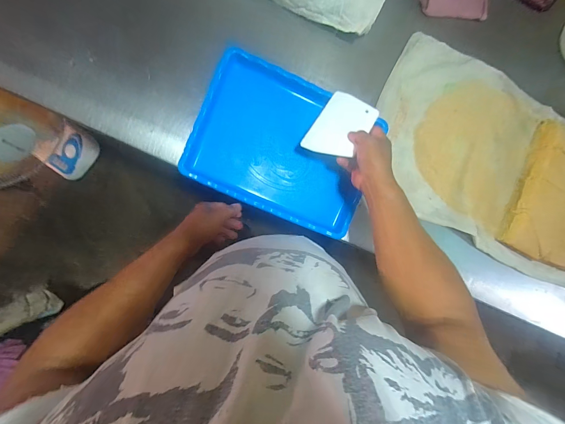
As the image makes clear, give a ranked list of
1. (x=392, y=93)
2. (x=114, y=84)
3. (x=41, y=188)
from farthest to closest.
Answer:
1. (x=41, y=188)
2. (x=392, y=93)
3. (x=114, y=84)

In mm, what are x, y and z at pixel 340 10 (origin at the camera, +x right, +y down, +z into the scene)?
(119, -414, 579)

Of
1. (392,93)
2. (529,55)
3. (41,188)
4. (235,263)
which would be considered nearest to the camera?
(235,263)

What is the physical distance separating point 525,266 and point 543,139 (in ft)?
1.051

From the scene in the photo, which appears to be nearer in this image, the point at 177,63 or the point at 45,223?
the point at 177,63

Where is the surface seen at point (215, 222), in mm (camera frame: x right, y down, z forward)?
(-120, 20, 506)

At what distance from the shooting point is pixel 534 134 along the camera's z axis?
0.721m

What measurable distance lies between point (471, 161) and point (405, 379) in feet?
2.155

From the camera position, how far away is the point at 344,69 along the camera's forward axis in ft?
2.120

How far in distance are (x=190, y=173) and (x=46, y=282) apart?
1.461 m

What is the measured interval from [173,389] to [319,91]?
22.59 inches

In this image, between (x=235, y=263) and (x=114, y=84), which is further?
(x=114, y=84)

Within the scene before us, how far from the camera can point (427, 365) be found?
0.224 meters

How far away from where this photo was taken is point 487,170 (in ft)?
2.311

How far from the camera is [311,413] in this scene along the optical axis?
0.614 feet

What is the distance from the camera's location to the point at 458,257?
704mm

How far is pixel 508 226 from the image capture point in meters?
0.690

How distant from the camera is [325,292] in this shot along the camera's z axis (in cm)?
34.6

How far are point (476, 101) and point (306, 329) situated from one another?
0.713 meters

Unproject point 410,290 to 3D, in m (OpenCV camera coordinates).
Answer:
(0.186, 0.113, 0.408)

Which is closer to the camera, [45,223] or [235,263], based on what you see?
[235,263]

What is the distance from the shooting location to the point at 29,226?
1419 millimetres

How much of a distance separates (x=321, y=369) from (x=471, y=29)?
0.892m
